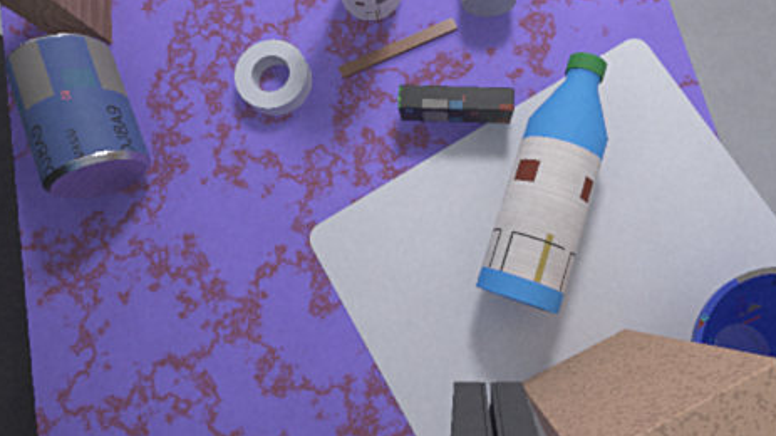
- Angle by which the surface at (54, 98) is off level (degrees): 8
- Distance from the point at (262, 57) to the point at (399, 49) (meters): 0.114
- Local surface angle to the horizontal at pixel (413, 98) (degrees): 1
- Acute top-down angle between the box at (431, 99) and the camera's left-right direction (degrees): 3
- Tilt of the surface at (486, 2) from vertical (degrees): 0
